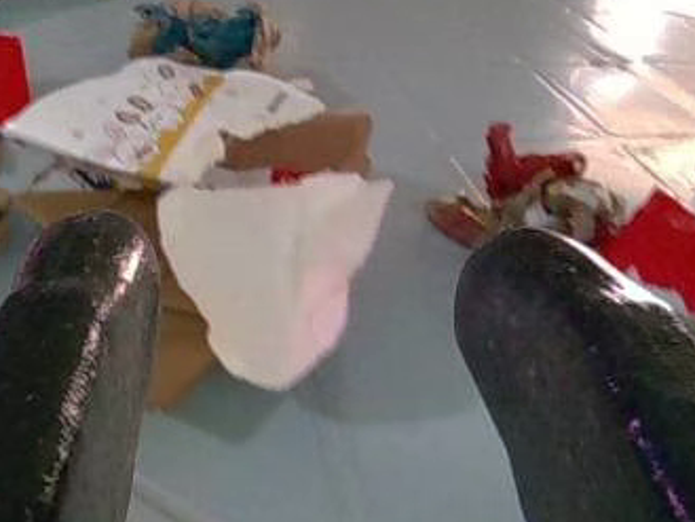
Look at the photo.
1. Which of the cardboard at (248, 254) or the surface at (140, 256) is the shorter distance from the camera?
The surface at (140, 256).
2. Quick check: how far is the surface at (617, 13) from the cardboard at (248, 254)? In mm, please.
I'd say 631 millimetres.
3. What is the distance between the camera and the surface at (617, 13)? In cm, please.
Maybe 79 centimetres.
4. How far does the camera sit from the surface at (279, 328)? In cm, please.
Maybe 24 centimetres.
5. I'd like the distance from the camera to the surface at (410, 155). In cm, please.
Depth: 43 centimetres.
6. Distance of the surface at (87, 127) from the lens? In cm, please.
The surface at (87, 127) sits about 29 centimetres away.
